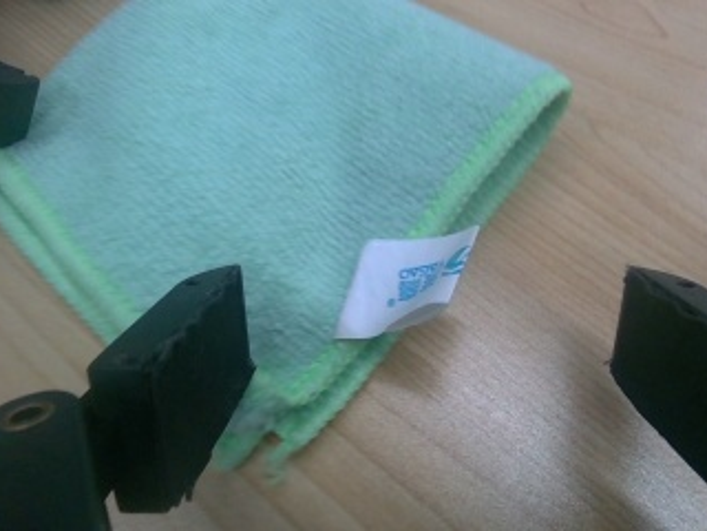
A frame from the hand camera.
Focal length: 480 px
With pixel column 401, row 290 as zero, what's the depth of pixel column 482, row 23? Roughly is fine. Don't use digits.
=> Eight centimetres
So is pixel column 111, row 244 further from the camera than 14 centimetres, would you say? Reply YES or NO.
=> NO
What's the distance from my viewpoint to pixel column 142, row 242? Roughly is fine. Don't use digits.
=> Eleven centimetres
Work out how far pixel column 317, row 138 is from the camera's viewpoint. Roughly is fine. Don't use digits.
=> Eleven centimetres
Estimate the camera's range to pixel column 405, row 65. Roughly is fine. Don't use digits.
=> Eleven centimetres
